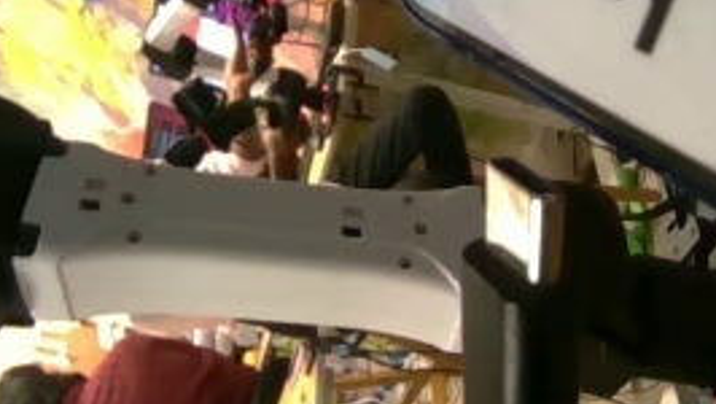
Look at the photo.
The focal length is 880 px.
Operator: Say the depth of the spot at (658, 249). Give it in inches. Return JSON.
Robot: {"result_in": 19.4}
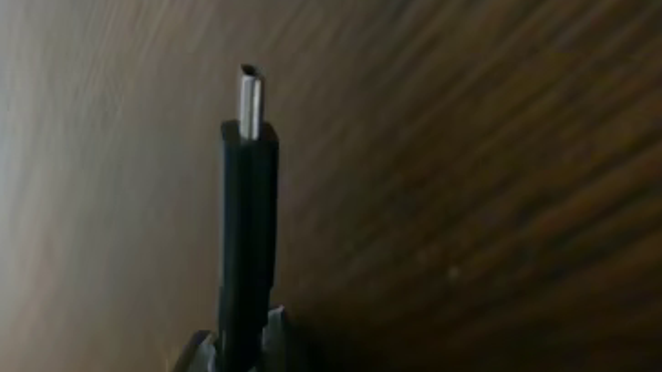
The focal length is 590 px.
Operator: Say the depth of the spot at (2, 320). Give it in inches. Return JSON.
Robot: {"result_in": 10.9}
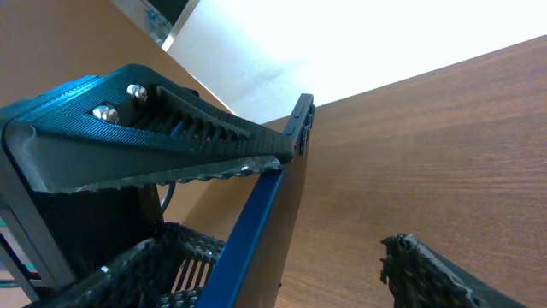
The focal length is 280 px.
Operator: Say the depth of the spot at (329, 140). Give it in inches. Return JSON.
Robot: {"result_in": 21.9}
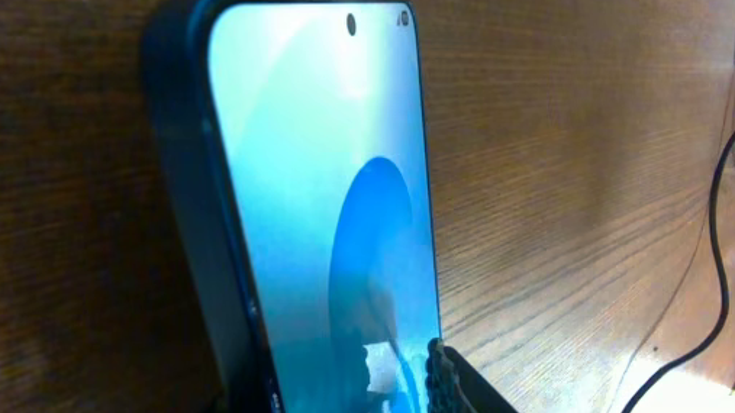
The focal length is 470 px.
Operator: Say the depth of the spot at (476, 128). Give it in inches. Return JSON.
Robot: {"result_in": 5.5}
